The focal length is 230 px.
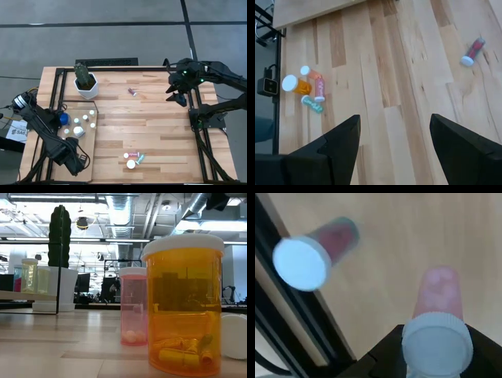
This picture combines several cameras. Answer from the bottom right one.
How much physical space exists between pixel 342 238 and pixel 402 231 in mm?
43

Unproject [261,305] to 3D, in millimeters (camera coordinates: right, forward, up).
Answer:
(-124, 258, -22)

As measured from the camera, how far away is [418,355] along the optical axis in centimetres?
7.9

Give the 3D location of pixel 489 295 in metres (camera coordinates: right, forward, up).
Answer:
(0.086, 0.165, -0.008)

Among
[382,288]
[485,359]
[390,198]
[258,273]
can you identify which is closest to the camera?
[485,359]

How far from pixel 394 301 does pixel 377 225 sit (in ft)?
0.206

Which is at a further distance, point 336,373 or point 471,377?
point 336,373

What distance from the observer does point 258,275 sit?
251mm

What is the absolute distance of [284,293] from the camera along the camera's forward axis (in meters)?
0.236

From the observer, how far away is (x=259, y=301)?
256 mm

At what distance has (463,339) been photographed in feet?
0.242

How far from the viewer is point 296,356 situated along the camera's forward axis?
28.1 centimetres

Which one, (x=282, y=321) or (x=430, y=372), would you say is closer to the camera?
(x=430, y=372)

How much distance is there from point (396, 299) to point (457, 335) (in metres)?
0.112

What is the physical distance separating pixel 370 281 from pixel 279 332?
0.148 m

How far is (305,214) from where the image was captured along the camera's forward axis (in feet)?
0.549

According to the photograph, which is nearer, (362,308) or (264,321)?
(362,308)

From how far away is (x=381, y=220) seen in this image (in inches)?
6.21

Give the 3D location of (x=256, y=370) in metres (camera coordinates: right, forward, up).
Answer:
(-0.170, 0.336, -0.121)

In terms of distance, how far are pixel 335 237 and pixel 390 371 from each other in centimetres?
9.2

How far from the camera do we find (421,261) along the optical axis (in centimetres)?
16.5

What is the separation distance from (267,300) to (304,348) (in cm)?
7.3

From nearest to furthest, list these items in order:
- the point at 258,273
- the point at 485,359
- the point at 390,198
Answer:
the point at 485,359
the point at 390,198
the point at 258,273
